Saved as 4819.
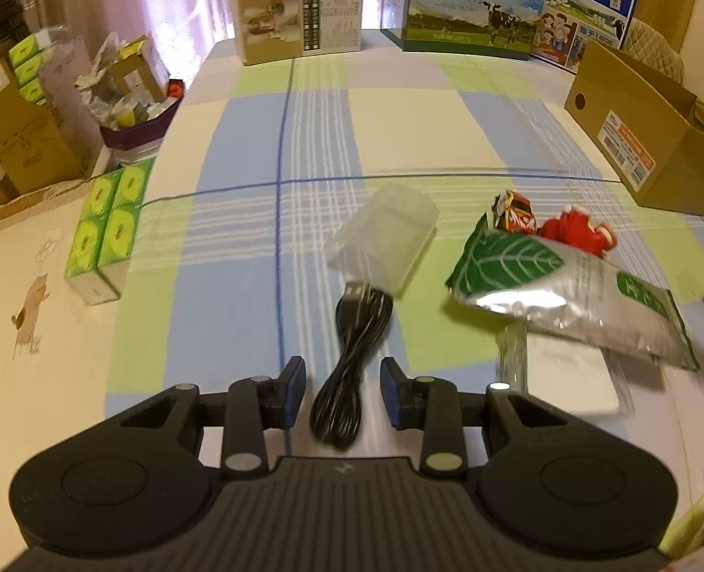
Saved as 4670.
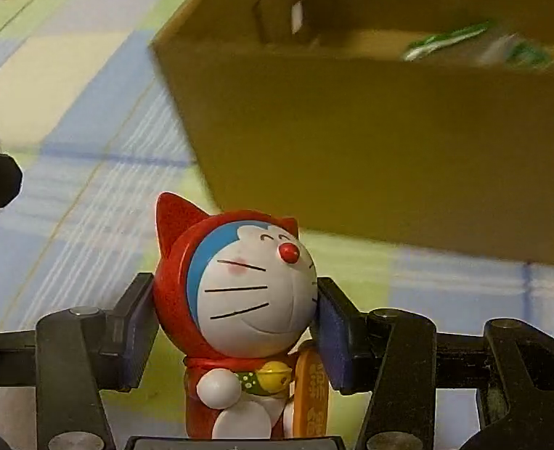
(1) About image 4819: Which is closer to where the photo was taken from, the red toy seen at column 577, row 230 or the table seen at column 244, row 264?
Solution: the red toy
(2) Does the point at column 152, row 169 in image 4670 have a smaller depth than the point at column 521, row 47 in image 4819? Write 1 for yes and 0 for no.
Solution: 1
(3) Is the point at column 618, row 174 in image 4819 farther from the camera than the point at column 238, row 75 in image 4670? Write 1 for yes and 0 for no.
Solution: 1
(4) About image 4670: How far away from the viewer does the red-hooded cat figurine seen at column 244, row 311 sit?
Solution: roughly 4.6 in
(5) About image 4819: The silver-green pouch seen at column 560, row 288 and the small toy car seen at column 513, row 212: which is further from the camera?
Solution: the small toy car
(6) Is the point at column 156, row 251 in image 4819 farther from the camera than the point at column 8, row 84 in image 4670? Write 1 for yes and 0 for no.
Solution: 0
